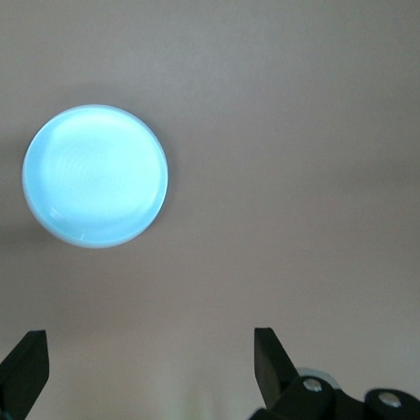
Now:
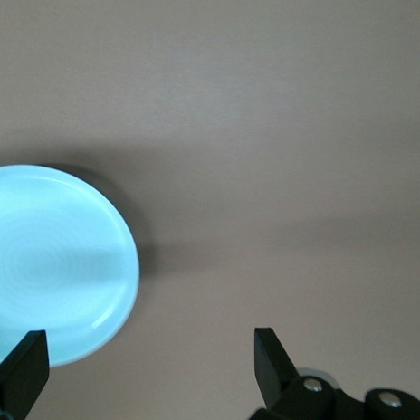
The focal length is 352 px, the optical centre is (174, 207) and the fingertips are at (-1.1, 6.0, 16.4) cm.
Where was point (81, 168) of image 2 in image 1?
[139, 112]
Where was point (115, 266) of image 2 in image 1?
[152, 186]
